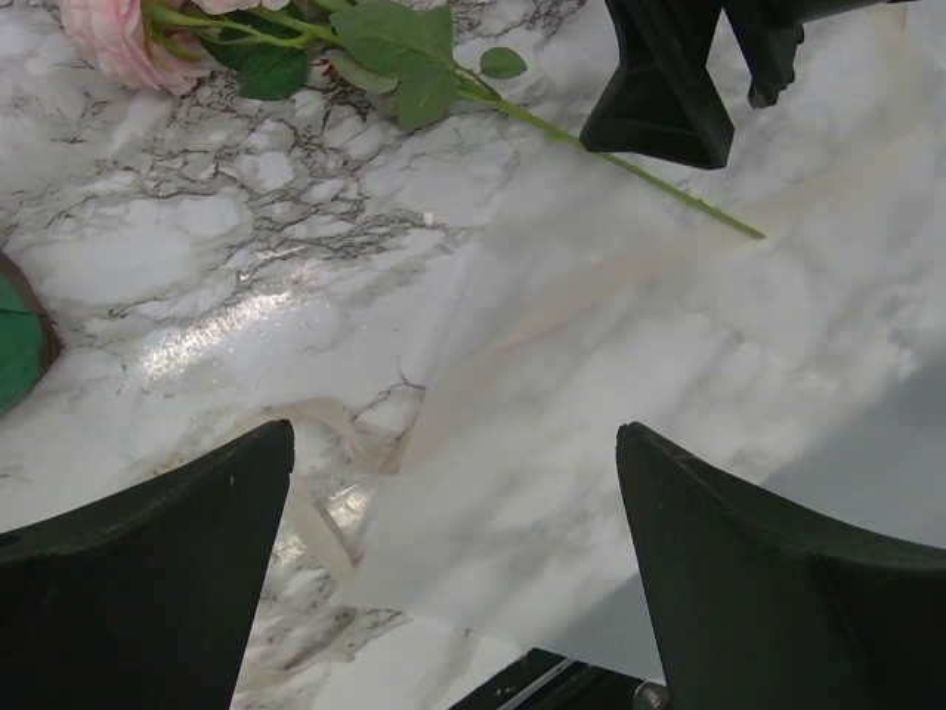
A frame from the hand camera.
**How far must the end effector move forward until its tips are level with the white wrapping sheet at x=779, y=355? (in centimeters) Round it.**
about 21 centimetres

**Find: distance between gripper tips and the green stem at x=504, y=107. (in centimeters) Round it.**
about 28 centimetres

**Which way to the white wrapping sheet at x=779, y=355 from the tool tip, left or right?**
right

